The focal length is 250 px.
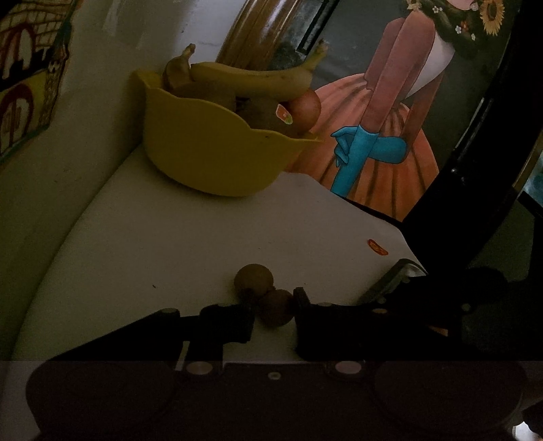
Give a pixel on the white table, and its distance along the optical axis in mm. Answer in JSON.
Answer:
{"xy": [170, 244], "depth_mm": 191}

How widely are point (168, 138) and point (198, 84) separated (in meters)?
0.056

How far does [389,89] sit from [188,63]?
21.67 inches

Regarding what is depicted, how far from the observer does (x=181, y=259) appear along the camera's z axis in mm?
185

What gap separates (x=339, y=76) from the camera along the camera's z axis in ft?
1.737

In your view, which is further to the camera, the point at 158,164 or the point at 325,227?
the point at 325,227

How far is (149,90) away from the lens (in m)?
0.178

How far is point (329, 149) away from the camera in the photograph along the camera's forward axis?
663mm

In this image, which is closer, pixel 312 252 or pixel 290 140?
pixel 290 140

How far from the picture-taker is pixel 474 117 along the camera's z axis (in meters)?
0.619

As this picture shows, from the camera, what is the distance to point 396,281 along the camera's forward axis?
286 mm

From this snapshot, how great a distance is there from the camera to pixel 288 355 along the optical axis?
0.530 feet

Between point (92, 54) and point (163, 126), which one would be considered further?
point (163, 126)

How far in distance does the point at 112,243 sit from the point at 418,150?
834 millimetres

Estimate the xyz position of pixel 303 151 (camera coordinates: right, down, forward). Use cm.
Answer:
(8.0, -22.4, 66.0)

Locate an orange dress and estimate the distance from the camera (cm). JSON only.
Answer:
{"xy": [389, 184], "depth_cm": 75.8}

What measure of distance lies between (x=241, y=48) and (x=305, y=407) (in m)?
0.400

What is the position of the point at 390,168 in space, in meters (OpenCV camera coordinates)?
(0.364, -0.208, 0.722)

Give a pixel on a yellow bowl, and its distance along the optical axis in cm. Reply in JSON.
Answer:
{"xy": [207, 156], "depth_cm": 21.1}

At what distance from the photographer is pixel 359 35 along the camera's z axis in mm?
458
